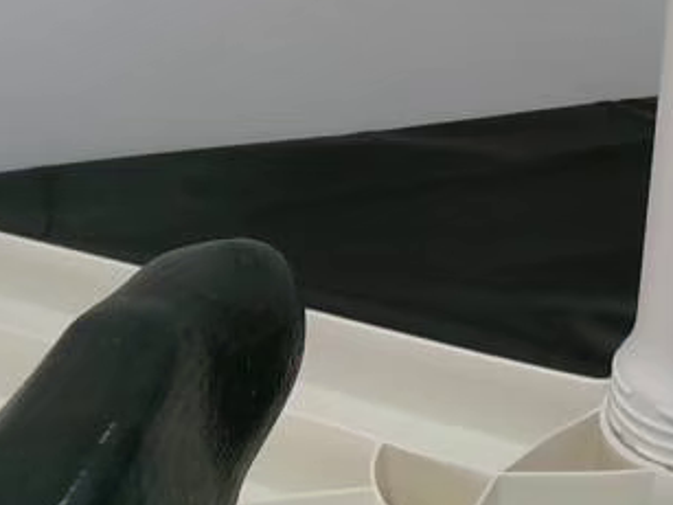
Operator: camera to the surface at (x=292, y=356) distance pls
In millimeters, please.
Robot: Depth: 101 millimeters.
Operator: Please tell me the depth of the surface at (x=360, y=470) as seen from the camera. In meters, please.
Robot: It's roughly 0.274 meters from the lens.
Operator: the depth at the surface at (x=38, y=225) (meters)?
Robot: Maybe 0.478 meters.
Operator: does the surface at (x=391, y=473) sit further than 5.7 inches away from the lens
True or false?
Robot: true
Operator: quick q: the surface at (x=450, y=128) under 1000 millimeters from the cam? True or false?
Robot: true
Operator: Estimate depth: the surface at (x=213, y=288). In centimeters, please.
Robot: 8.7 centimeters, roughly.
